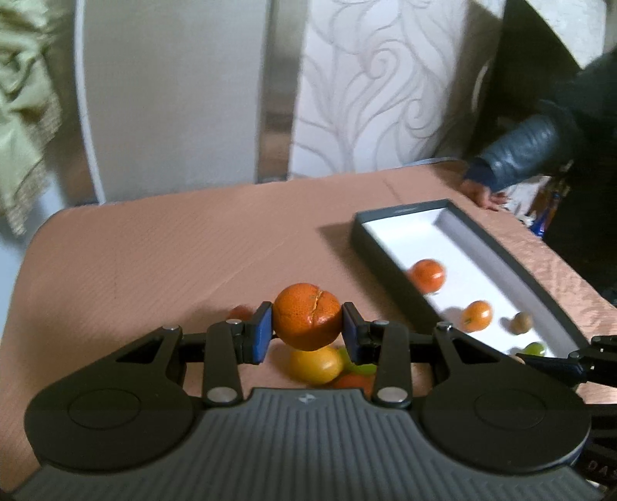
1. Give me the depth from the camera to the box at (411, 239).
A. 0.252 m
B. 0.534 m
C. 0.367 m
C.
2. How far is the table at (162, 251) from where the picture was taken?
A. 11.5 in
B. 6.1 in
A.
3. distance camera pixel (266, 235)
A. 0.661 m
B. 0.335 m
B.
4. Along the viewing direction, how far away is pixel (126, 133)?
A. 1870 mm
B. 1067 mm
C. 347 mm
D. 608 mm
C.
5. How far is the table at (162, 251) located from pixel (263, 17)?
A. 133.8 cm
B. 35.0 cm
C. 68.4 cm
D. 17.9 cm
B.
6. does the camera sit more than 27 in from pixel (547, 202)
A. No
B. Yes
B.
